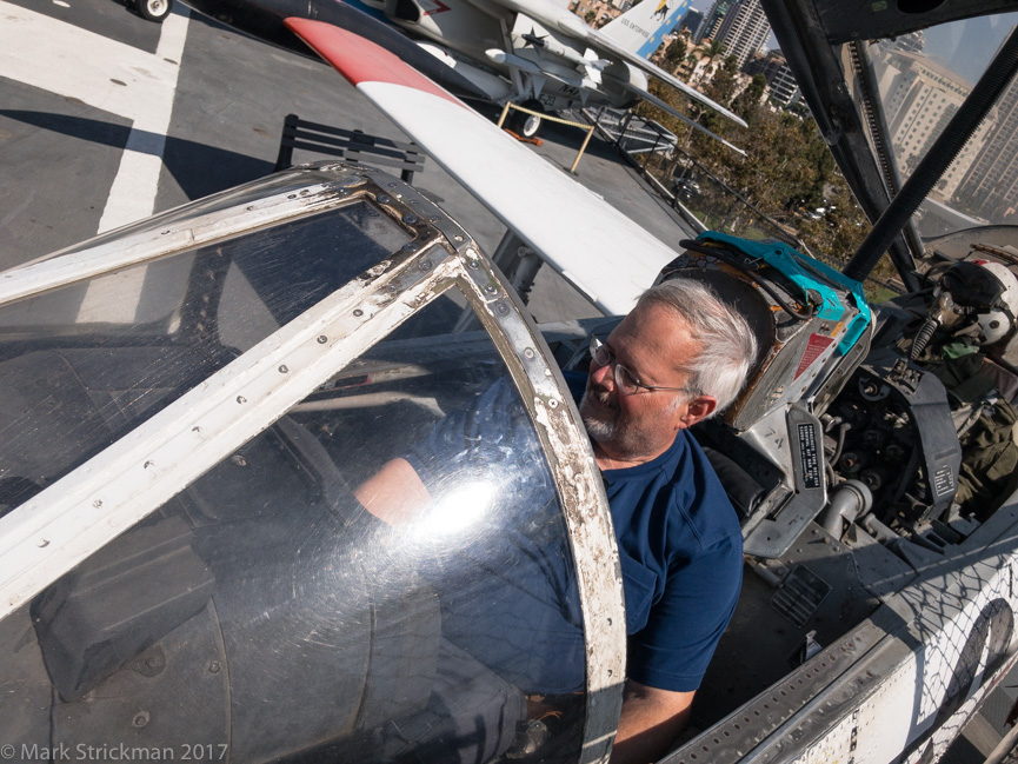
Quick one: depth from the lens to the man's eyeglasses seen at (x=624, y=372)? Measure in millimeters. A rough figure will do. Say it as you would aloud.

One thousand one hundred eighty-nine millimetres

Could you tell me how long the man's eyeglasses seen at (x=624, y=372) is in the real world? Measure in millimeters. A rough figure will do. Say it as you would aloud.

One hundred fifty-five millimetres

